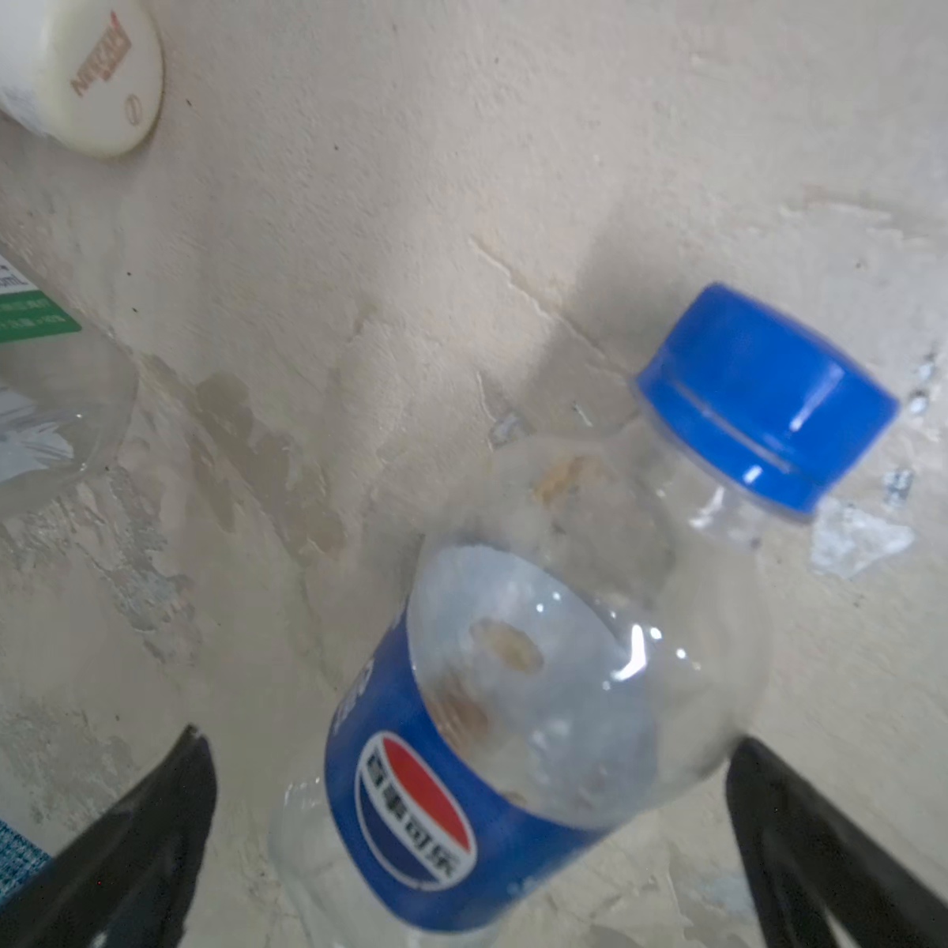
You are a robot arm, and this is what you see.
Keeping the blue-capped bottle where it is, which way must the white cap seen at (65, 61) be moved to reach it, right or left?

right

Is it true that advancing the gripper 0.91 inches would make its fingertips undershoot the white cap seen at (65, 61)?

yes

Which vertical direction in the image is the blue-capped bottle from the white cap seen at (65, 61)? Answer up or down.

down

